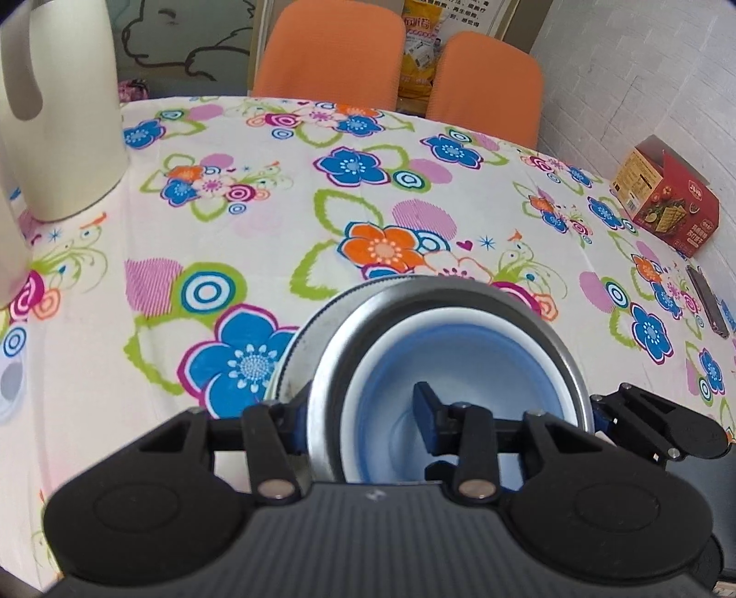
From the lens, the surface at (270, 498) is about 5.7 cm away.
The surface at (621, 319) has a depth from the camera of 30.6 cm.
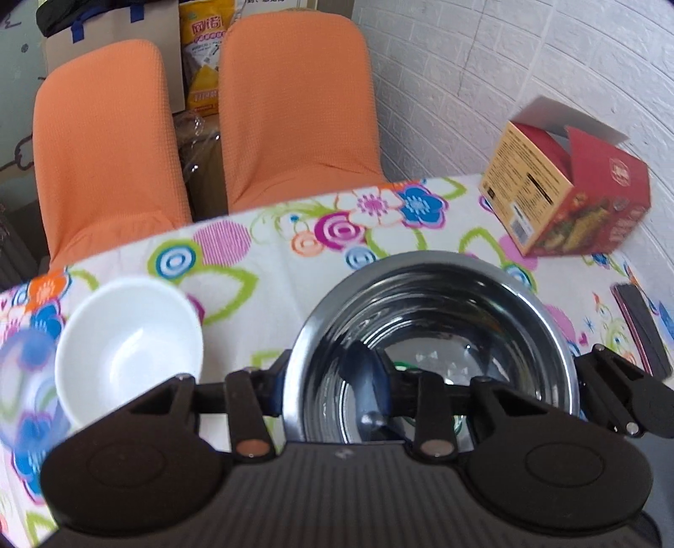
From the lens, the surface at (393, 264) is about 13.9 cm away.
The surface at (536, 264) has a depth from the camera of 31.4 cm.
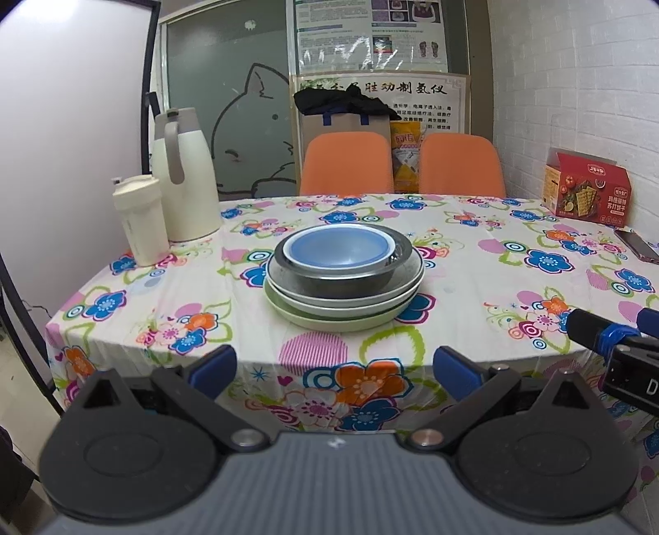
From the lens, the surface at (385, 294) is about 27.1 cm away.
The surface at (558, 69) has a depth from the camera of 68.6 cm.
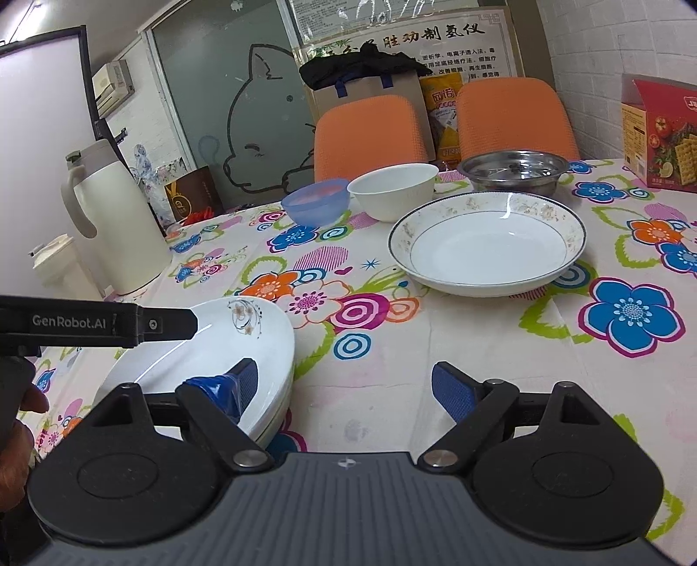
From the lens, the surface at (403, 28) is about 102.2 cm away.
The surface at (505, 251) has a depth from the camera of 26.7 cm.
